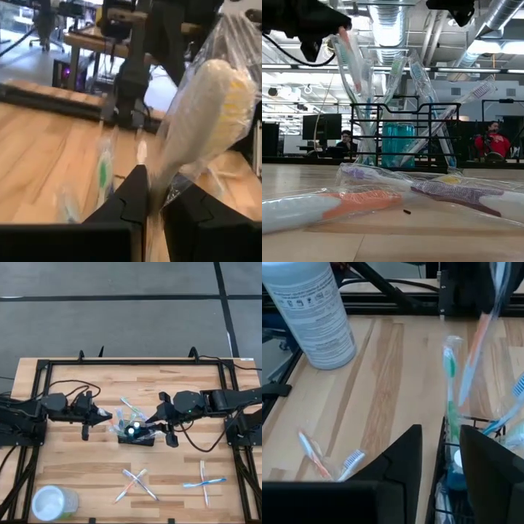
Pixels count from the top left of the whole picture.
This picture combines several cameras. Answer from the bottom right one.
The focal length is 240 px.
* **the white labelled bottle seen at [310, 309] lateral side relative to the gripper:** left
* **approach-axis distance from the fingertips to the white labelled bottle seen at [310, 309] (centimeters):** 31
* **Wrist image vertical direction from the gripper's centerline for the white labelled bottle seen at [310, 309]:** up
